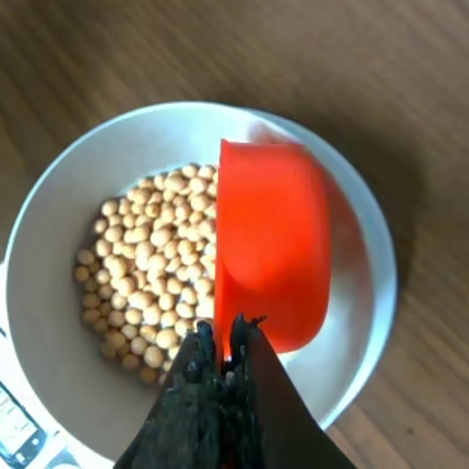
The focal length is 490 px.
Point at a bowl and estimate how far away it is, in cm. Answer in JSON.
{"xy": [163, 137], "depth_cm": 18.0}
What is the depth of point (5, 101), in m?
0.260
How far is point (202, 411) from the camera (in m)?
0.066
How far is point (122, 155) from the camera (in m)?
0.182
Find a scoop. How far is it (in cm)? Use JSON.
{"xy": [272, 263], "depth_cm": 12.2}
